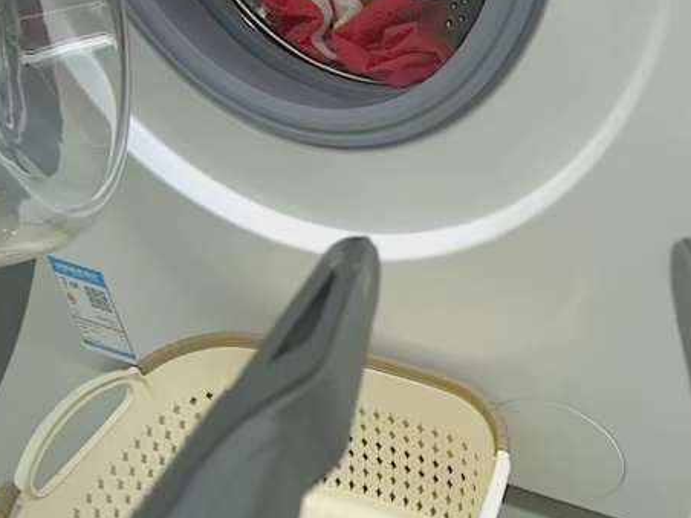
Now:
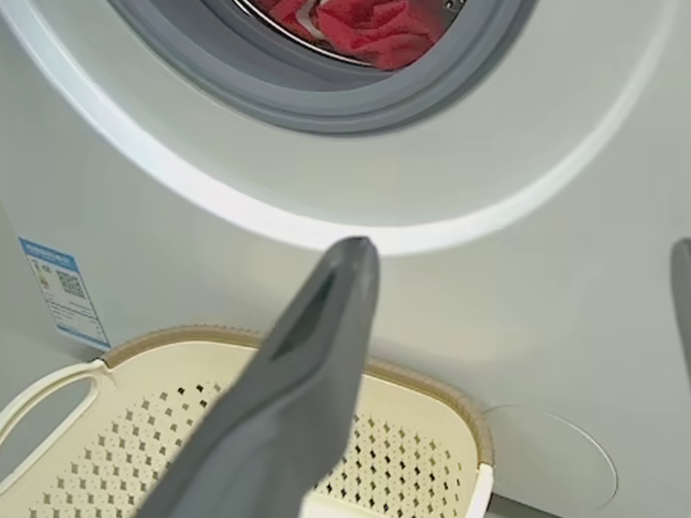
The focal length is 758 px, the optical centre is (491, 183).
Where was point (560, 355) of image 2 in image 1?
[567, 348]
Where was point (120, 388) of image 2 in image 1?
[152, 394]
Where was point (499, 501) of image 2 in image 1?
[513, 491]
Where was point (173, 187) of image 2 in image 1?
[199, 202]
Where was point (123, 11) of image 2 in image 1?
[150, 39]
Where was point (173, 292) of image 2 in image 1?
[197, 302]
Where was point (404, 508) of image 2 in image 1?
[423, 500]
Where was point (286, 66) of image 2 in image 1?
[304, 86]
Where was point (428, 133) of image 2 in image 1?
[440, 145]
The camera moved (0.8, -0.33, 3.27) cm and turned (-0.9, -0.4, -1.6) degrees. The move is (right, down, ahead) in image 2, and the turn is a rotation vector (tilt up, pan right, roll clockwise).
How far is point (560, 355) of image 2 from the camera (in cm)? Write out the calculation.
Match in image 1: (567, 348)
Lens distortion: small
Without the rotation = (567, 348) rotated by (0.9, 0.4, 1.6) degrees = (568, 338)
Parallax in y = 338 − 355 = -17 px
Pixels from centre = 338 − 183 = 155 px
Depth = (focal length × move down − pixels from centre × move ahead) / parallax = (758 × (-0.33) − 155 × 3.27) / (-17) = (-250.14 − 506.85) / (-17) = -756.99 / (-17) = 44.5 cm
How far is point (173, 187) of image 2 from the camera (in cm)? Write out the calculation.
Match in image 1: (199, 202)
Lens distortion: small
Without the rotation = (199, 202) rotated by (0.9, 0.4, 1.6) degrees = (205, 182)
Parallax in x = 205 − 173 = 32 px
Pixels from centre = 205 − 491 = -286 px
Depth = (focal length × move right − pixels from centre × move ahead) / parallax = (758 × 0.8 − (-286) × 3.27) / 32 = (606.4 − (-935.22)) / 32 = 1541.62 / 32 = 48.2 cm
